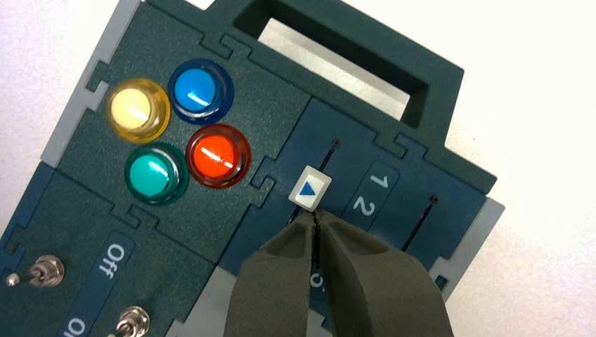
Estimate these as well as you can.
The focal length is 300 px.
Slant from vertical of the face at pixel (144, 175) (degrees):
90
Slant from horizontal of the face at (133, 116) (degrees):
2
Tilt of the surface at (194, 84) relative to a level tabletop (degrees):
1
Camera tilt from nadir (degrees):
4
